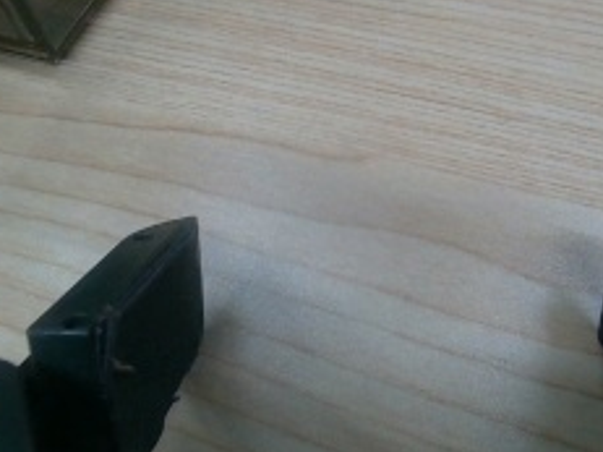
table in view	True
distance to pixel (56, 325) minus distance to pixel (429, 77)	-70 mm
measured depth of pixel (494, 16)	140 mm
